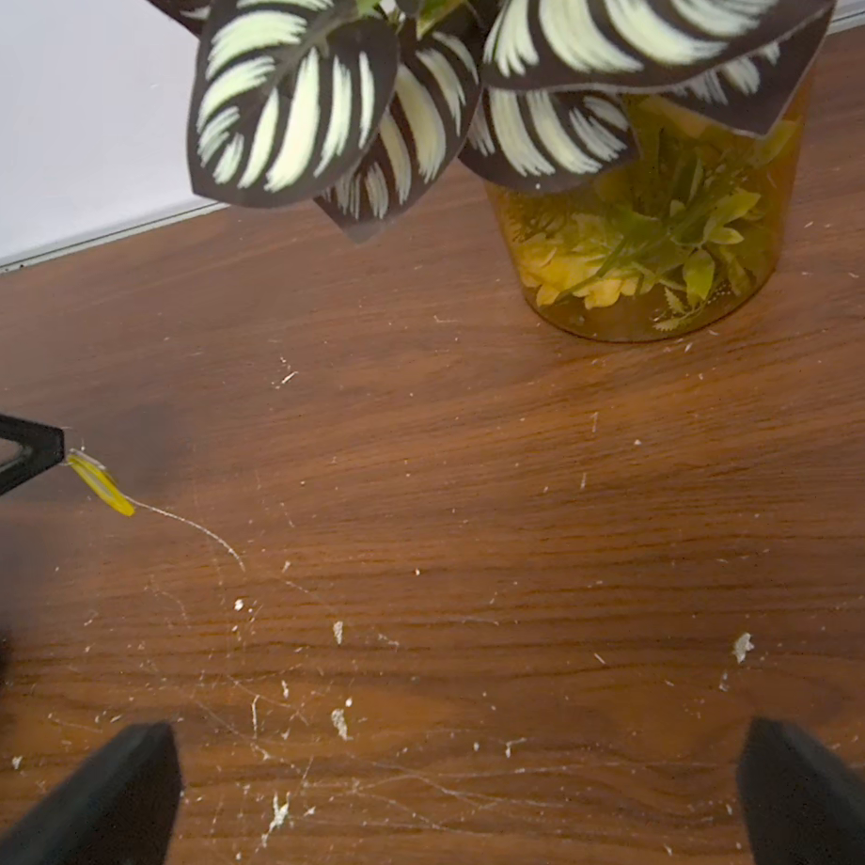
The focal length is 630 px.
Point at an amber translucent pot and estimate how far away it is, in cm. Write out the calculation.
Pixel: (645, 251)
Opposite edges: (499, 224), (786, 212)
Size in the image = √((786 − 499)² + (224 − 212)²) = 287 px
Physical size ≈ 13.0 cm
Distance from the camera = focal length × physical size / size in the image = 630 × 13.0 / 287 = 28.5 cm
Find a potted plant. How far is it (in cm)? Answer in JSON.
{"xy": [583, 28], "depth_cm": 11.6}
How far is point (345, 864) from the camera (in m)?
0.23
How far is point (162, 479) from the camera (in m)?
0.39
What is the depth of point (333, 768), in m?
0.26
